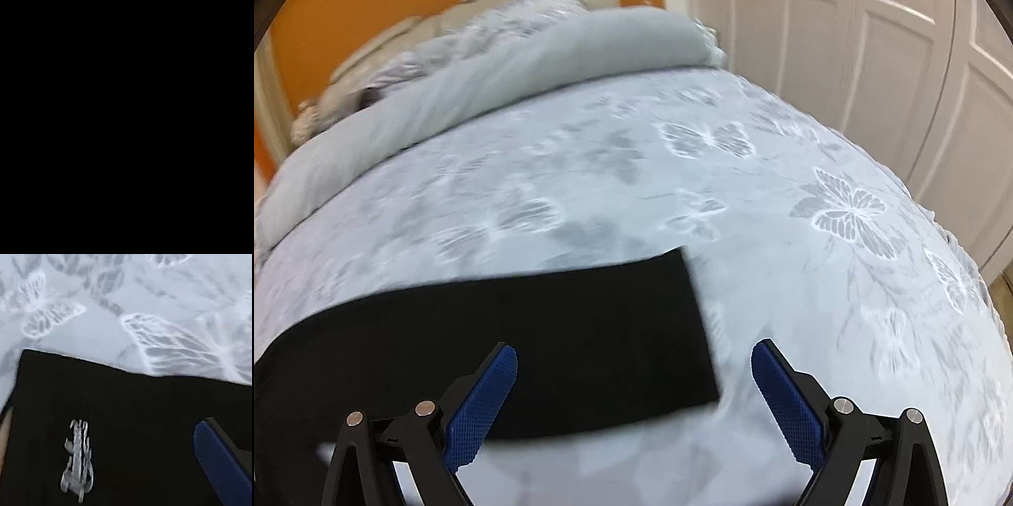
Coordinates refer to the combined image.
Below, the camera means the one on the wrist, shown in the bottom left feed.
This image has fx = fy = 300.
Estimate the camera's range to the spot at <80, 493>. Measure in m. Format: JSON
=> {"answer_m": 0.166}
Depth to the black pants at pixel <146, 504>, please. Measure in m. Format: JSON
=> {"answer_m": 0.166}
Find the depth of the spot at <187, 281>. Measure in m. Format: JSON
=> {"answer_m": 0.269}
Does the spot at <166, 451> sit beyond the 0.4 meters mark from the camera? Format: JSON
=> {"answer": false}
